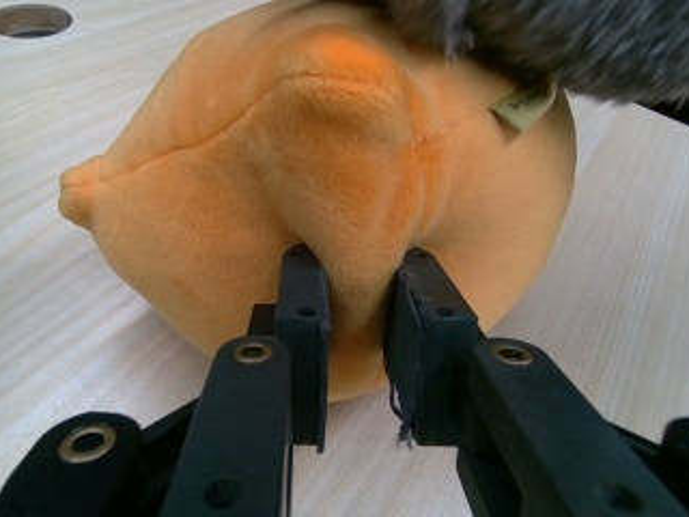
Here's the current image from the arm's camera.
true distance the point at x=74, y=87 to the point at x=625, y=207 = 308 millimeters
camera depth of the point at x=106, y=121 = 232 millimeters
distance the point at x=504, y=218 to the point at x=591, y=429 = 59 millimeters
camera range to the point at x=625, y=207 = 262 millimeters
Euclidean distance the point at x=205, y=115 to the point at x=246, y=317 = 44 millimeters
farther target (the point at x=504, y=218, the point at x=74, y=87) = The point at x=74, y=87
